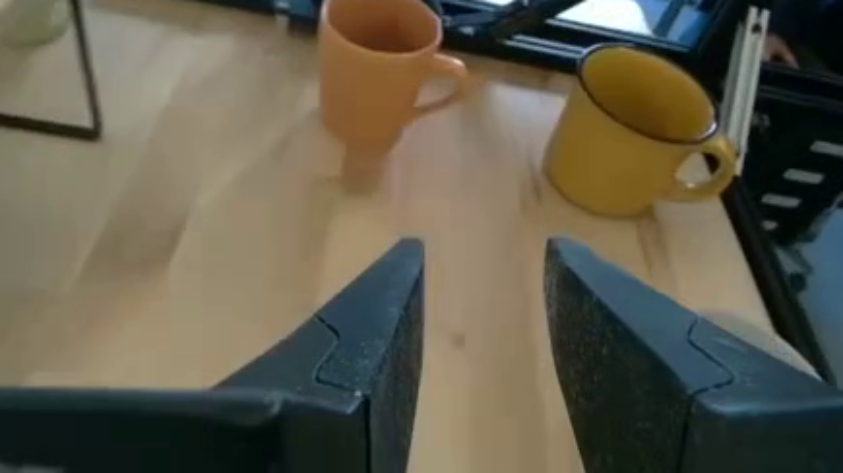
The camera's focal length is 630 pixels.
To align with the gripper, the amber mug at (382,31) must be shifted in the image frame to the right.
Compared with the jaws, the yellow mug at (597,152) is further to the right in the image.
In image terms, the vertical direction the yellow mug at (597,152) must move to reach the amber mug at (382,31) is up.
